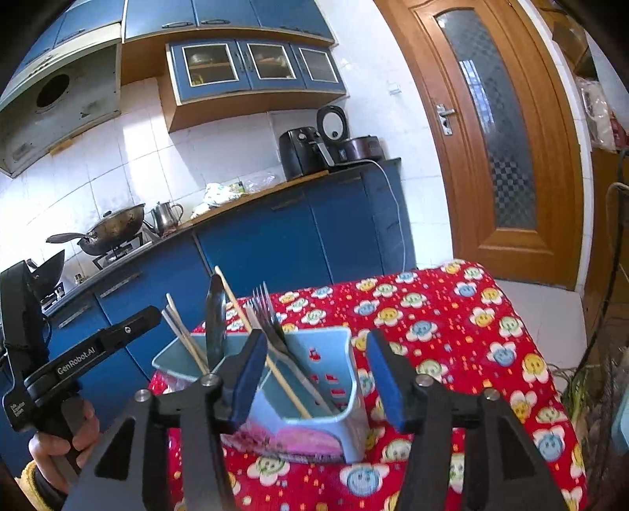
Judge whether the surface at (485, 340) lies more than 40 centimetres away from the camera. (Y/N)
N.

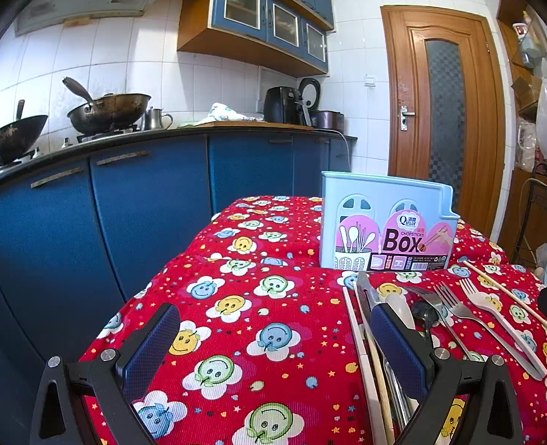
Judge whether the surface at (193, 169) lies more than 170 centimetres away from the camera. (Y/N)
N.

